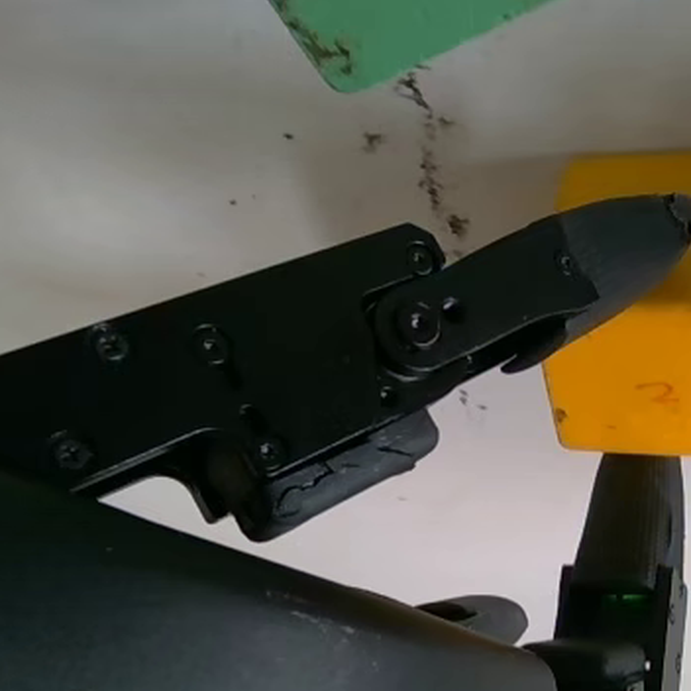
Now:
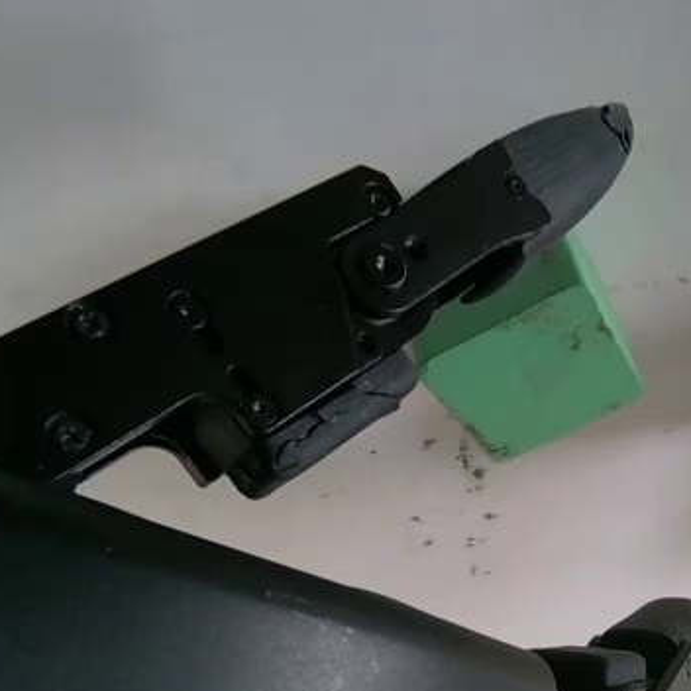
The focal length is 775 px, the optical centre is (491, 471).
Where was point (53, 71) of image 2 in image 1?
out of view
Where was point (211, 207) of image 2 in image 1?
out of view
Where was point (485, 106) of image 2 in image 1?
out of view
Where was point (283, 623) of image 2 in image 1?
on the gripper
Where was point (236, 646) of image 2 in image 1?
on the gripper
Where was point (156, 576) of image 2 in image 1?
on the gripper
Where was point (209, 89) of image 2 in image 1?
out of view
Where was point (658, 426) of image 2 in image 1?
out of view
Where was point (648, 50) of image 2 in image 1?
out of view
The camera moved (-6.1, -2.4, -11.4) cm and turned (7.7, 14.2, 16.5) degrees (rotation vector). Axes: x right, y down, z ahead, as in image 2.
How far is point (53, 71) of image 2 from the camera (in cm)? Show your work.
In image 1: out of view, so can't triangulate
Estimated depth ~ 16.6 cm
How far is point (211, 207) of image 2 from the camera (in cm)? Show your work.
In image 1: out of view, so can't triangulate
Estimated depth ~ 19.5 cm
